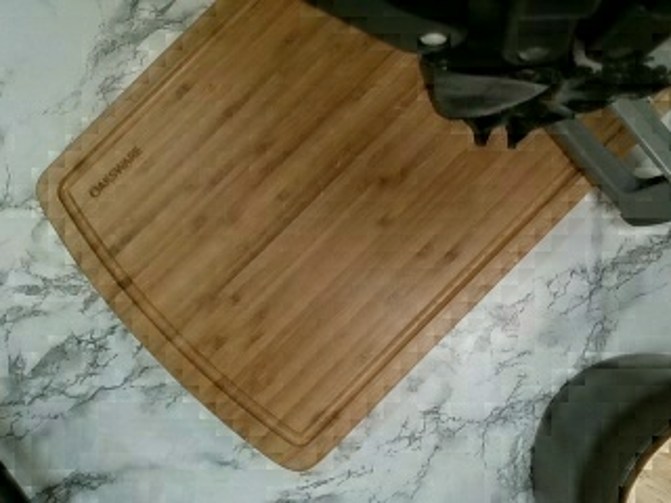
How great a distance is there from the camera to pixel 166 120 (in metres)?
0.492

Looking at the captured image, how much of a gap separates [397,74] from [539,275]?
0.591 feet

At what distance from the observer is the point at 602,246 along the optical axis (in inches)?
17.99

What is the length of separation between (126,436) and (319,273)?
18.1 cm

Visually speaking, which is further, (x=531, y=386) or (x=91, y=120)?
(x=91, y=120)

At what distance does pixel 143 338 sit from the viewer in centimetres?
48.0

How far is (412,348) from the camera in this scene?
45.1 centimetres

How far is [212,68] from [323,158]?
0.110 metres

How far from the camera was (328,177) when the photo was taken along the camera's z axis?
471mm

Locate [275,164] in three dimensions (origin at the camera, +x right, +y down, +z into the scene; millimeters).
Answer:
(-43, -64, 477)

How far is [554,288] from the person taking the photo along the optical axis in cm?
45.9

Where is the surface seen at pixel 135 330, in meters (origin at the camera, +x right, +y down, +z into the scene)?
(-0.144, 0.057, 0.482)

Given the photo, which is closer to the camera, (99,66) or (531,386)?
(531,386)

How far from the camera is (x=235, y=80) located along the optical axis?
0.488m

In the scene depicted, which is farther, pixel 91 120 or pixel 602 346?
pixel 91 120

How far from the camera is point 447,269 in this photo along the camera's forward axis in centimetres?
45.2

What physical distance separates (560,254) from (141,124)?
32.4 cm

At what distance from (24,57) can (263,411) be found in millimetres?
323

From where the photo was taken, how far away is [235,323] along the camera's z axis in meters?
0.471

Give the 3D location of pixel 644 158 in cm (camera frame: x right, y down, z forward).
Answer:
(22.4, -6.8, 45.5)

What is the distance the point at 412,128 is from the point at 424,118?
0.039 ft
